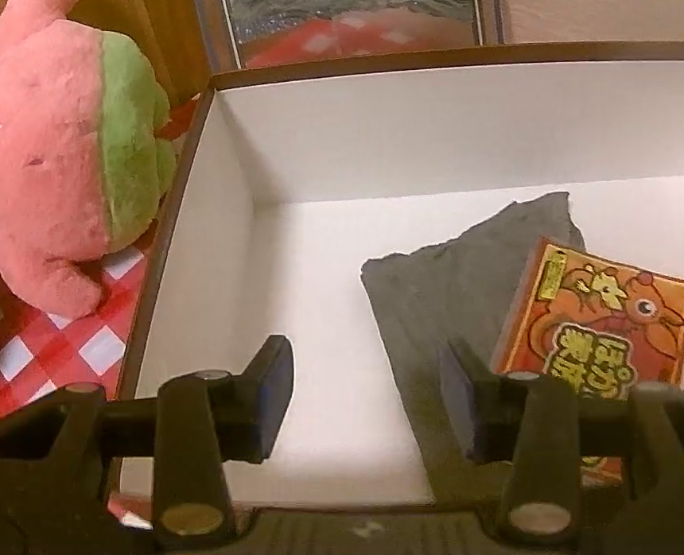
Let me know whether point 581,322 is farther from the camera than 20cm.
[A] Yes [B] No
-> [A] Yes
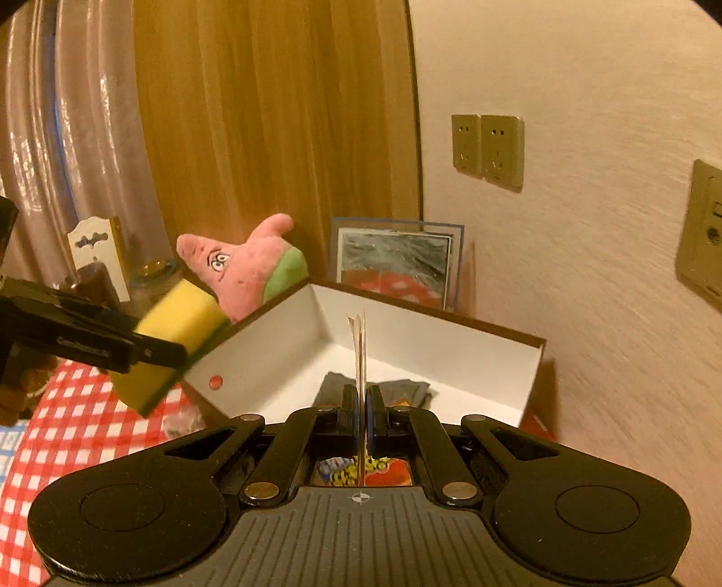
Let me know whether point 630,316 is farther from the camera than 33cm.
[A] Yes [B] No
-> [B] No
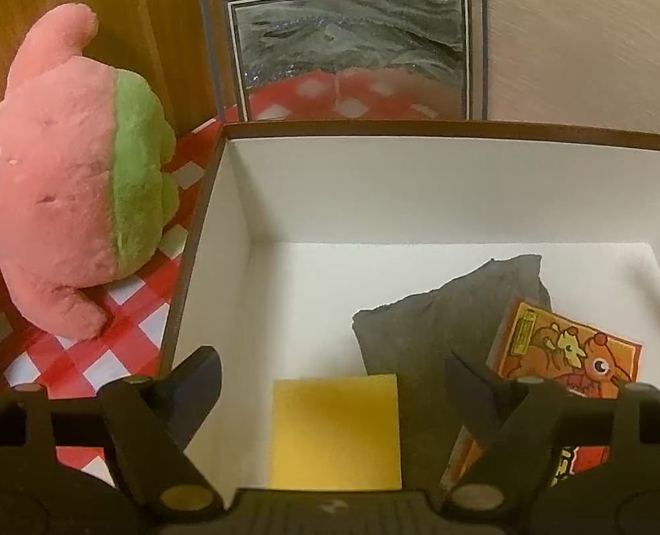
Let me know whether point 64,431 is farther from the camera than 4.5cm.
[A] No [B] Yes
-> [B] Yes
